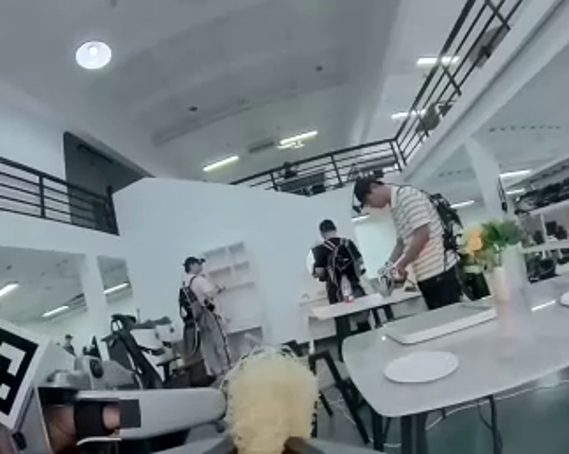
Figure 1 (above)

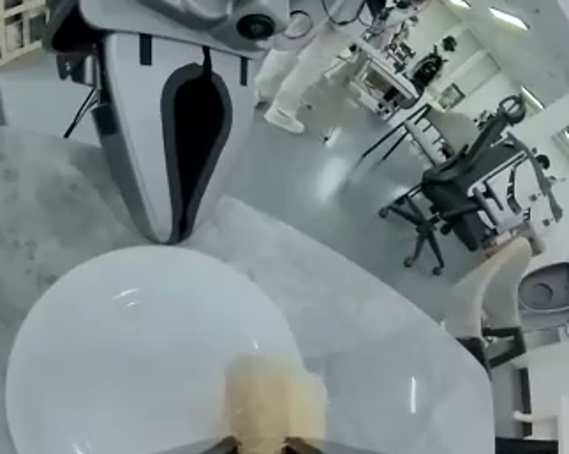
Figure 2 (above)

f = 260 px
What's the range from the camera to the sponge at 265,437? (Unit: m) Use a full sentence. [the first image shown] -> The sponge at 265,437 appears at a camera distance of 0.08m.
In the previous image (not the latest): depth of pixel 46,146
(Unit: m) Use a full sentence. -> The estimated depth of pixel 46,146 from the camera is 3.67m.
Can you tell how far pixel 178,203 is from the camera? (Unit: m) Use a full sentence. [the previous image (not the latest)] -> From the lens, pixel 178,203 is about 4.53m away.
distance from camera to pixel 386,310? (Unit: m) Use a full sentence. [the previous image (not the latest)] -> In camera coordinates, pixel 386,310 has a depth of 1.75m.
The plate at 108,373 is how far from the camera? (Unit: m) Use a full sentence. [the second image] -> The camera depth at the plate at 108,373 is 0.10m.
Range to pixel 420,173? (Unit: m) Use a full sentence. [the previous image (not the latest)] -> From the lens, pixel 420,173 is about 5.22m away.
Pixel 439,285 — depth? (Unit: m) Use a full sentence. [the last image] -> Seen from the camera, pixel 439,285 lies at a depth of 1.89m.
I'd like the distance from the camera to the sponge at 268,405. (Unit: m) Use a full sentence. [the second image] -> The sponge at 268,405 sits 0.10m from the camera.
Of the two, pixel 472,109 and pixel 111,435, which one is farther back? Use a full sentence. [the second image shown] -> Out of pixel 472,109 and pixel 111,435, the one further from the camera is pixel 472,109.
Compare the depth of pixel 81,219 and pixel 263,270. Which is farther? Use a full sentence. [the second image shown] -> Of pixel 81,219 and pixel 263,270, the more distant from the viewpoint is pixel 263,270.
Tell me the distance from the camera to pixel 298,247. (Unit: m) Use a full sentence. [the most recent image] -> From where the picture was taken, pixel 298,247 is about 0.22m away.
